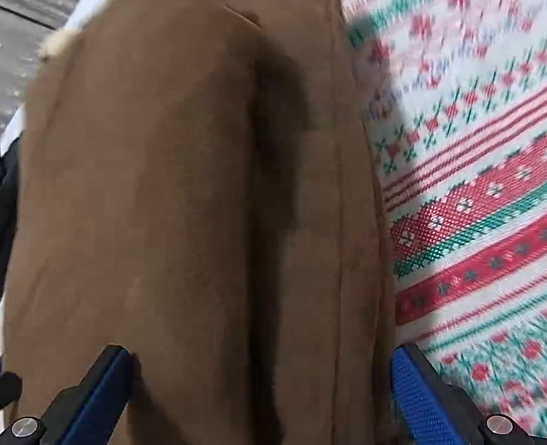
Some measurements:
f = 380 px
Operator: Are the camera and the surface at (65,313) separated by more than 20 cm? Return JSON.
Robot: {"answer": false}
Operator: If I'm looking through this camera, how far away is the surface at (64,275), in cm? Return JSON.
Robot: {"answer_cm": 12.3}
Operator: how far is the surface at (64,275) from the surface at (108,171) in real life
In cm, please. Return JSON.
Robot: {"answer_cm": 4.4}
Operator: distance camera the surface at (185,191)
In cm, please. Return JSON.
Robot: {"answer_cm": 10.5}
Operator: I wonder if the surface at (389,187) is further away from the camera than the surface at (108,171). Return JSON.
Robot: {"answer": true}
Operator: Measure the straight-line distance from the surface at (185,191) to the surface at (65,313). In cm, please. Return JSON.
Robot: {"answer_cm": 6.9}
